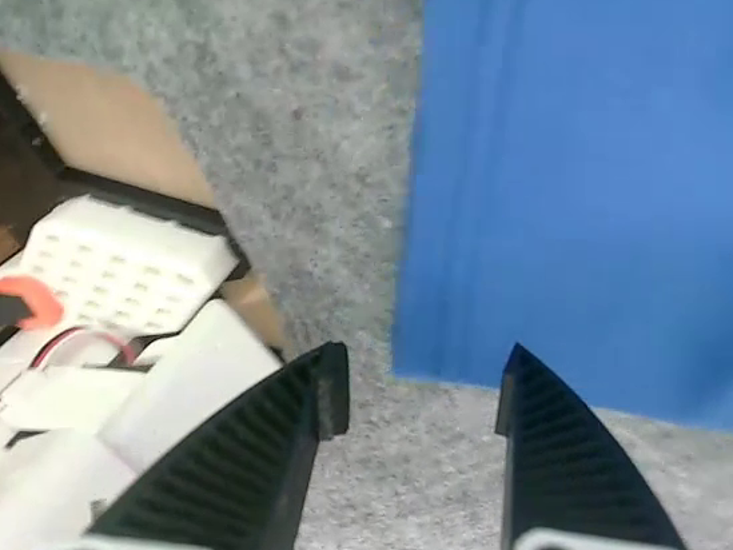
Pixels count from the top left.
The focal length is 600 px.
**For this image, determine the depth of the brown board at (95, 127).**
17.3 centimeters

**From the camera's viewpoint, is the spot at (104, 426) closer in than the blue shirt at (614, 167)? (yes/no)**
no

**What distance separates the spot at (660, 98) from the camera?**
11.7 centimeters

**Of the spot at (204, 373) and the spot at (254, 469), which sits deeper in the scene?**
the spot at (204, 373)

